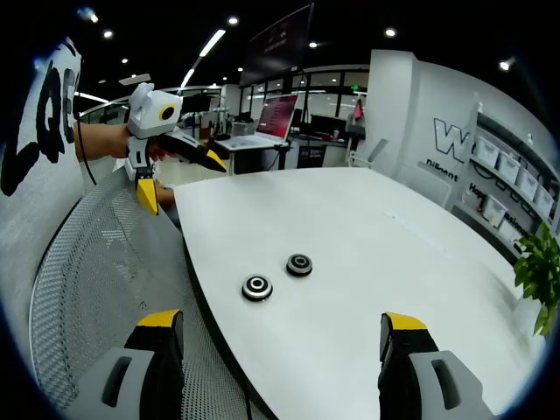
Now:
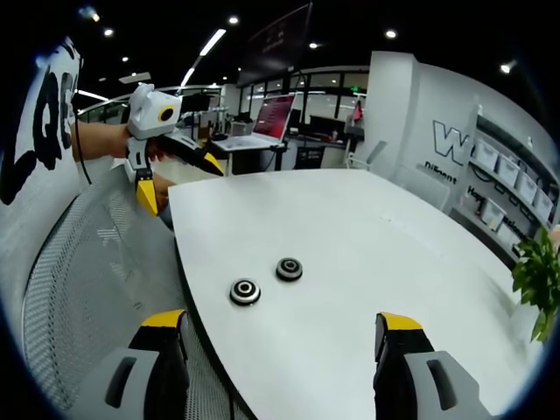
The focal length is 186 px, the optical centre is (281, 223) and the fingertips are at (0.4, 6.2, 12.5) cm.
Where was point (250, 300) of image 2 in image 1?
[263, 296]
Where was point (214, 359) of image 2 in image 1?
[228, 356]
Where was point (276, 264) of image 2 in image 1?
[287, 260]
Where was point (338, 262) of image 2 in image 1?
[345, 259]
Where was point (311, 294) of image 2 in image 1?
[321, 289]
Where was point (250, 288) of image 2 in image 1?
[262, 284]
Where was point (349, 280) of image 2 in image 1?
[356, 276]
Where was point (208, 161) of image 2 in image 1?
[211, 158]
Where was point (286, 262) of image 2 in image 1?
[296, 257]
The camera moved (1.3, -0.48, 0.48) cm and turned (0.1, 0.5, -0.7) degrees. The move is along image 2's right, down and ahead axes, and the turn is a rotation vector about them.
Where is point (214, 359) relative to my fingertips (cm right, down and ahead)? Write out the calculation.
Match in image 1: (228, 356)
Lens distortion: too large to triangulate
Depth: about 17.7 cm
Right of the camera: about -8.4 cm
Down from the camera: about 17.1 cm
Offset = (right, down, depth) - fingertips = (-8.4, 17.1, 17.7) - (0.4, 6.2, 12.5) = (-8.8, 10.9, 5.2) cm
Would closing now pinch that exact spot? no
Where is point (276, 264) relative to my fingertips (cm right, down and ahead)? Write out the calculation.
Match in image 1: (287, 260)
Lens distortion: small
Without the rotation = (287, 260) rotated by (-0.1, -0.5, 0.7) degrees = (285, 260)
Parallax in x = 285 - 276 = 9 px, too small to triangulate
Depth: about 29.7 cm
Right of the camera: about -0.8 cm
Down from the camera: about 6.7 cm
Offset = (right, down, depth) - fingertips = (-0.8, 6.7, 29.7) - (0.4, 6.2, 12.5) = (-1.2, 0.5, 17.2) cm
Would closing now pinch that exact spot? no
